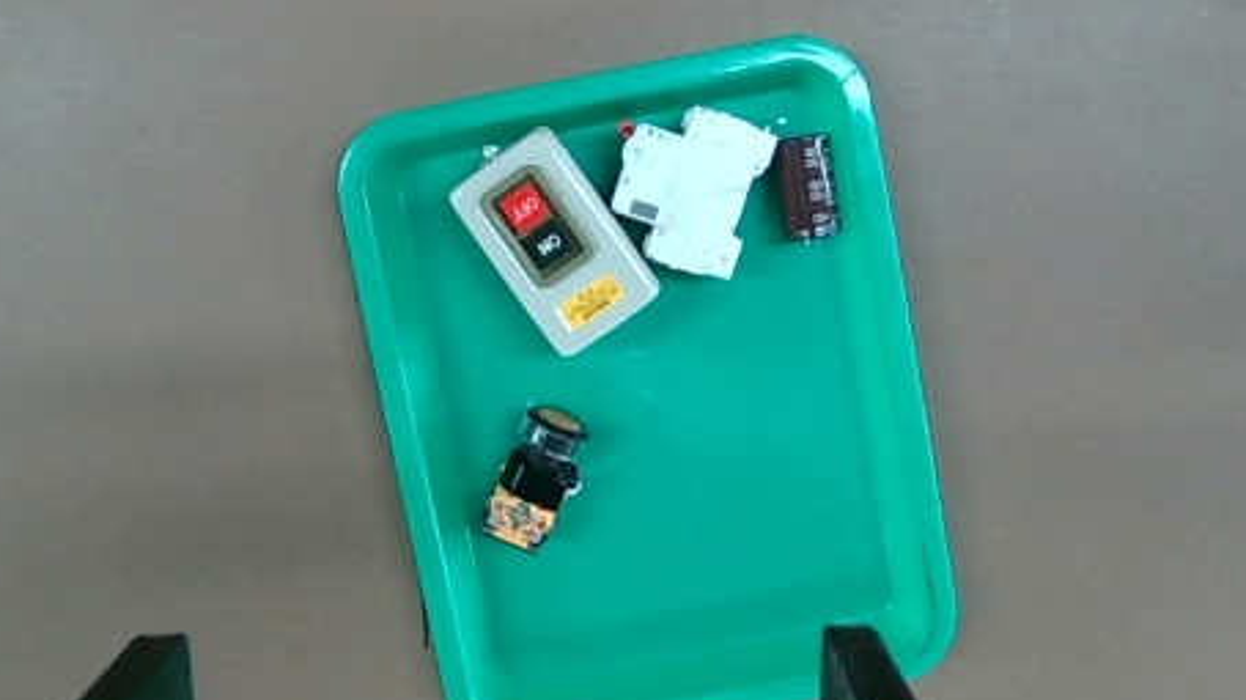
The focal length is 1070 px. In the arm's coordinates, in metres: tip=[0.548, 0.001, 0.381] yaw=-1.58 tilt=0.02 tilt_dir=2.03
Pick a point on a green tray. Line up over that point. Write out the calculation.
Green tray: pixel (756, 509)
Where the gripper would land: (569, 312)
Error right in the image ~ 0.094 m
Error up in the image ~ -0.113 m
Image right, in the arm's axes = (cos(yaw), sin(yaw)) = (cos(-1.58), sin(-1.58)) = (-0.009, -1.000)
Image up, in the arm's axes = (-sin(yaw), cos(yaw)) = (1.000, -0.009)
Move = error right * image right + error up * image up = 0.094 * (-0.009, -1.000) + (-0.113) * (1.000, -0.009) = (-0.114, -0.093) m
Target = tip + move = (0.548, 0.001) + (-0.114, -0.093) = (0.434, -0.092) m
Length of the move = sqrt((-0.114)**2 + (-0.093)**2) = 0.147 m
Lined up before the move (within 0.02 m)? 0.147 >= 0.02, so no
